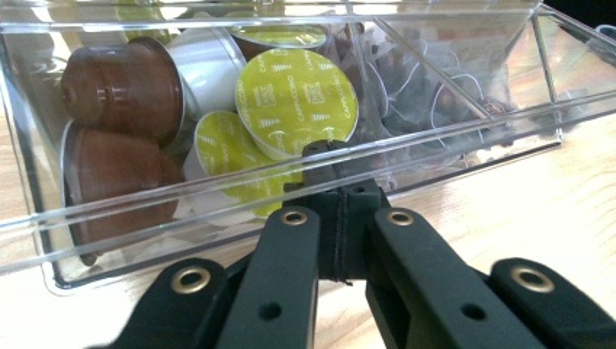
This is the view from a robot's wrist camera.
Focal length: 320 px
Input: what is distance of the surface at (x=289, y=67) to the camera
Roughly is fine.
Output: 5 in
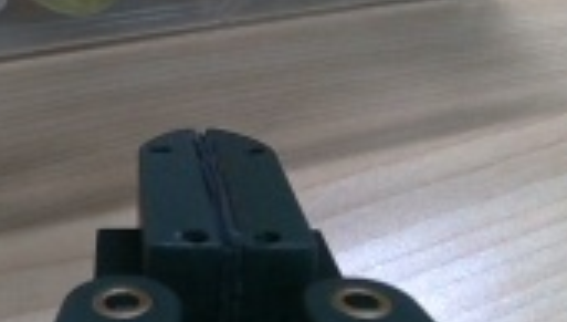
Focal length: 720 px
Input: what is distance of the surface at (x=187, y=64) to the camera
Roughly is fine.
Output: 10 in
